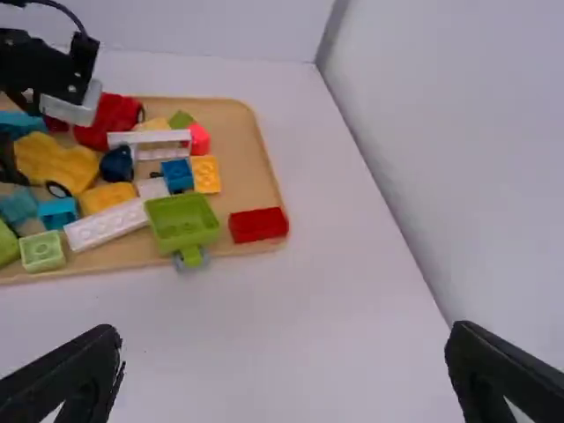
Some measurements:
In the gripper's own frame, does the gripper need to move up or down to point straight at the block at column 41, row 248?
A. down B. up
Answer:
A. down
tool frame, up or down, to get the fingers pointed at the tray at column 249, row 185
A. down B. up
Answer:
A. down
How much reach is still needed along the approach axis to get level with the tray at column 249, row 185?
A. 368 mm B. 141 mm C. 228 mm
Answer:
A. 368 mm
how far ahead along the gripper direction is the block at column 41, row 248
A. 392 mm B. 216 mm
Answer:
B. 216 mm
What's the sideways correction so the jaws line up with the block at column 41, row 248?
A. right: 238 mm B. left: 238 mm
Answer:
B. left: 238 mm
